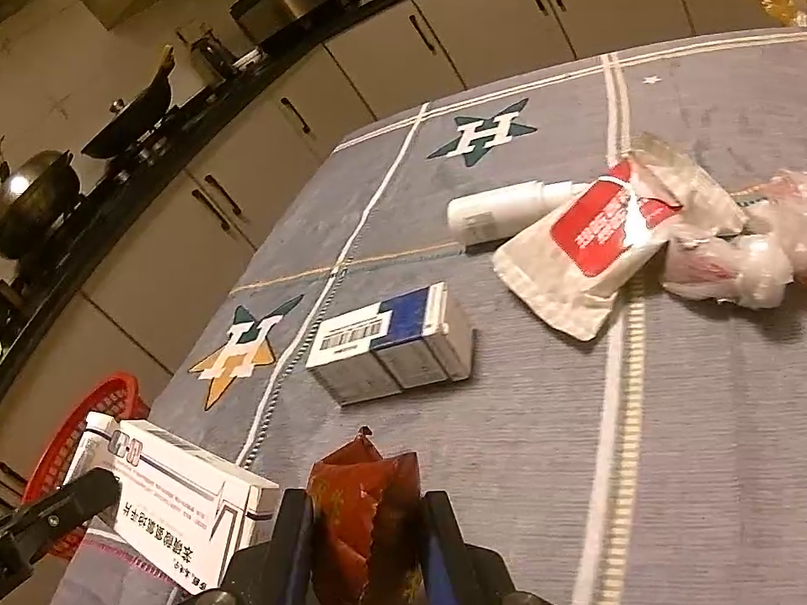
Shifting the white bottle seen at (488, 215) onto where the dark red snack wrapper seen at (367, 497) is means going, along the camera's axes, 73 millimetres left, 117 millimetres down and 175 millimetres back.
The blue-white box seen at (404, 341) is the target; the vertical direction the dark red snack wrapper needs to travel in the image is up.
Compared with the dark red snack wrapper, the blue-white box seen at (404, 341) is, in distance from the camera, farther.
